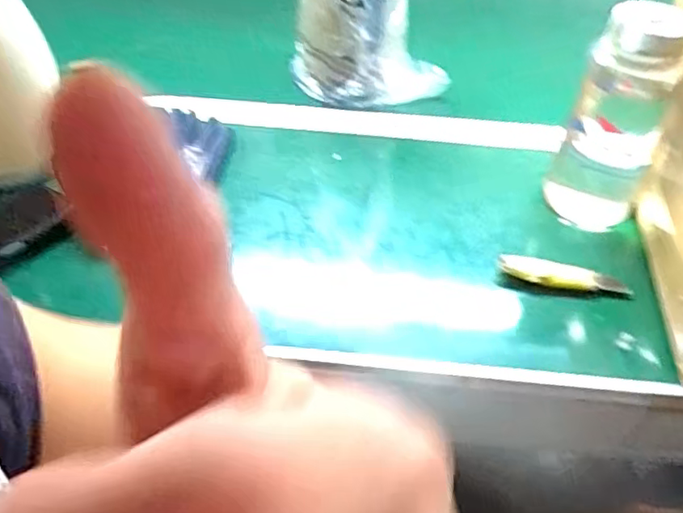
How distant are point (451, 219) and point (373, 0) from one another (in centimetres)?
25.3

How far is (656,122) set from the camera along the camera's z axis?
1.732 ft

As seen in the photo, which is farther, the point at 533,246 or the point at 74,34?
the point at 74,34

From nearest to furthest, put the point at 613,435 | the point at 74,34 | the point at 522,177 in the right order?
the point at 613,435 < the point at 522,177 < the point at 74,34

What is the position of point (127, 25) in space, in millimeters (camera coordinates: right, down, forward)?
(-470, -507, 1275)

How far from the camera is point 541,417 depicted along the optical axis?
1.819ft

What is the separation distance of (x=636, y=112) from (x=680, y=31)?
78mm

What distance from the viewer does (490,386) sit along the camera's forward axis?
0.47 m

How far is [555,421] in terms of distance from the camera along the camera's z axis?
1.824 feet

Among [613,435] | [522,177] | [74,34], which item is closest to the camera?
[613,435]

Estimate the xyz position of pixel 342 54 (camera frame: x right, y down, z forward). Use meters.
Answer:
(0.001, -0.242, 0.696)

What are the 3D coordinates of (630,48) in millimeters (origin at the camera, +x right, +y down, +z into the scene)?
(236, -170, 475)

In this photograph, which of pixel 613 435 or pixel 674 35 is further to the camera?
pixel 613 435

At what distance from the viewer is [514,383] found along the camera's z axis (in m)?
0.46

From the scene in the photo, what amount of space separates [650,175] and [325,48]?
39.4 cm

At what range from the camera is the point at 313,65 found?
73.5 cm

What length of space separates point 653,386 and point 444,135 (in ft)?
1.15

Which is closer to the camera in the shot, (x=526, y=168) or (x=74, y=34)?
(x=526, y=168)

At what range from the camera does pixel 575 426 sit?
1.828 feet

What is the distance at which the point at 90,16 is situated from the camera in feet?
4.20

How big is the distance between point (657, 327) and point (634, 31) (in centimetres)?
26.9

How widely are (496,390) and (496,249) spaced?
14.1 centimetres

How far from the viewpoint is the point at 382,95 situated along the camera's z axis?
70.1cm
